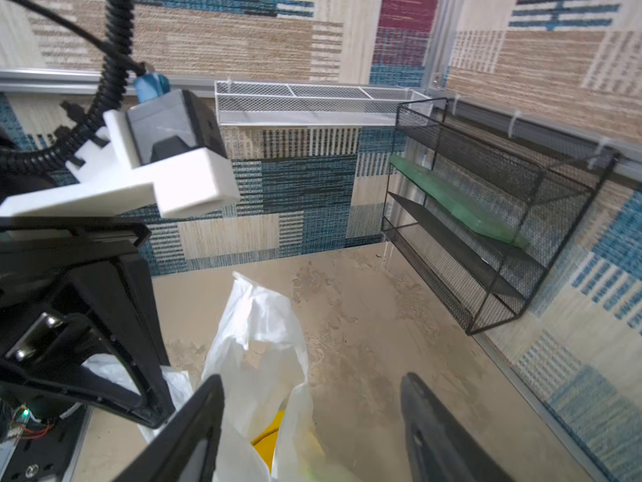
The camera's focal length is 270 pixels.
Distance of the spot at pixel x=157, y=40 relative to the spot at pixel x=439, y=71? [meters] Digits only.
0.587
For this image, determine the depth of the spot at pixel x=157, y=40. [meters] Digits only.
0.465
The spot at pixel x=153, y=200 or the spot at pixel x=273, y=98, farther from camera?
spot at pixel x=273, y=98
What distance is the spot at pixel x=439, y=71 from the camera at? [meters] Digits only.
0.629
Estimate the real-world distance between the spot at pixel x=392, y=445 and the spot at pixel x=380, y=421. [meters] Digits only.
0.033
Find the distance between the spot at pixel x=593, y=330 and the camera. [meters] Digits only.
0.430
